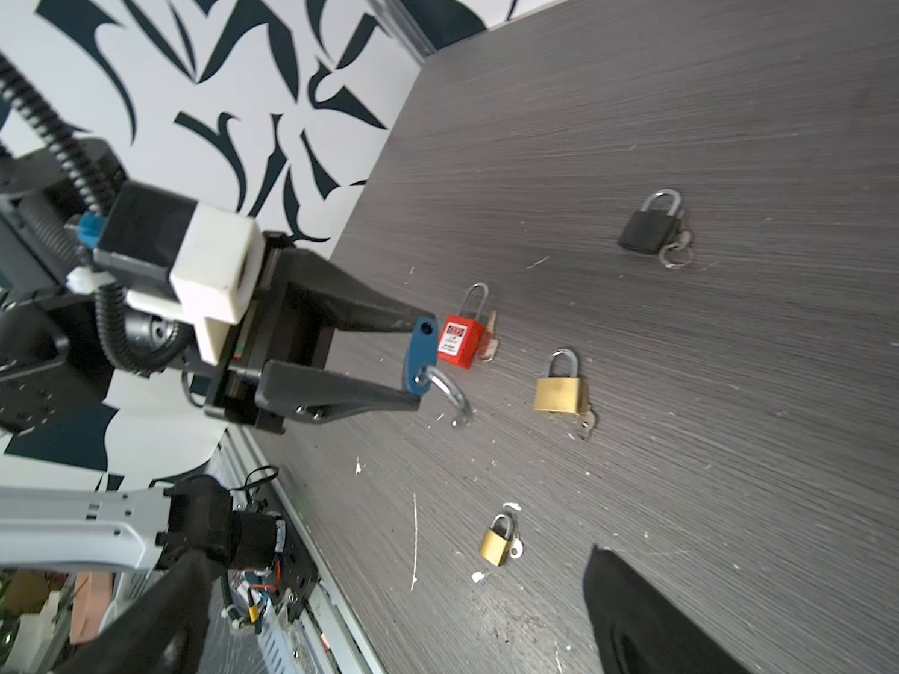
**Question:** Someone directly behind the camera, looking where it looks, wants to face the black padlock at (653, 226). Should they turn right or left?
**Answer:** right

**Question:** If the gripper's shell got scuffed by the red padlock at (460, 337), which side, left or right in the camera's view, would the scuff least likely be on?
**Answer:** left

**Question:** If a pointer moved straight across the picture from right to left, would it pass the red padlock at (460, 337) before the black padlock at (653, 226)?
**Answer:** no

